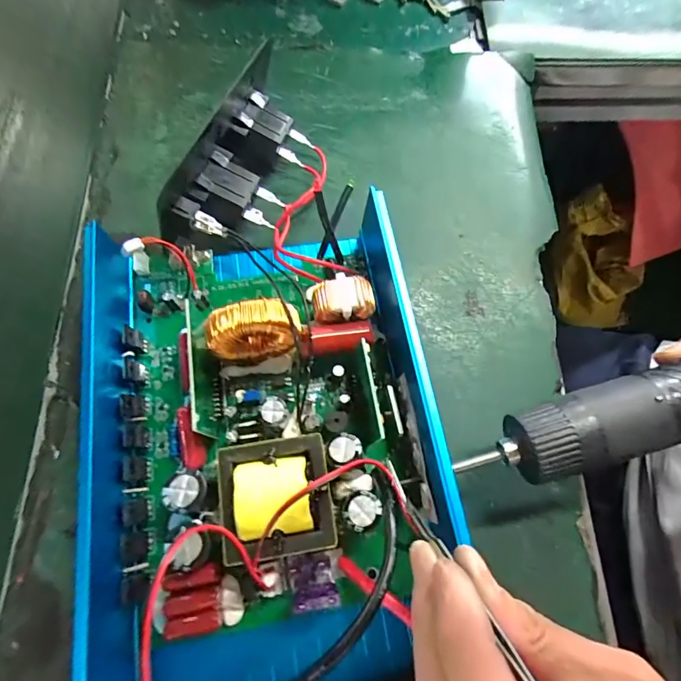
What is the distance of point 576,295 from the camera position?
0.992 metres

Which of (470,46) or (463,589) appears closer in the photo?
(463,589)

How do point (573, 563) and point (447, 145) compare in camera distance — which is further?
point (447, 145)

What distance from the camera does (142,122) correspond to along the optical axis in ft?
0.955

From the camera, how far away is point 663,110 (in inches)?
14.67

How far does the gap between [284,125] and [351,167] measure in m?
0.050

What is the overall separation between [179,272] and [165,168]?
0.092 meters

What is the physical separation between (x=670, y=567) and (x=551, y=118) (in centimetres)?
36.5

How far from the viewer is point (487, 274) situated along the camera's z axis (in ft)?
0.874

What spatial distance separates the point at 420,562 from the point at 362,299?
112 mm

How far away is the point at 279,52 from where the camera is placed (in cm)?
31.9

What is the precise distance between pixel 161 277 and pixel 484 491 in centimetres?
20.3

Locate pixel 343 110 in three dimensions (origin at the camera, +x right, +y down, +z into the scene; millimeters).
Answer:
(2, -162, 304)

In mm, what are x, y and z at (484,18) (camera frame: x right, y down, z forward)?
(114, -254, 341)

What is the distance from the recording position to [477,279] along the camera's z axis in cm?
26.4

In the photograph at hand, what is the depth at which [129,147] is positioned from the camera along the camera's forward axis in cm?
28.3

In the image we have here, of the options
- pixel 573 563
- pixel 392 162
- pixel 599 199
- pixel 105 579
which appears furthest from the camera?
pixel 599 199

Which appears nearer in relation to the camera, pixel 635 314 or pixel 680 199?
pixel 680 199

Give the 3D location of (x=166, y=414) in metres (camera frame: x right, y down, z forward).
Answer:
(-0.084, 0.036, 0.209)

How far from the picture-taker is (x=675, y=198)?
90.5cm

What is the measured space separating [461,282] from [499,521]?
13.5 cm

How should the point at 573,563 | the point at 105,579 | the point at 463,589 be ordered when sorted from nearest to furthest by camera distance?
1. the point at 463,589
2. the point at 105,579
3. the point at 573,563

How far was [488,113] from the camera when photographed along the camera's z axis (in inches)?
12.04
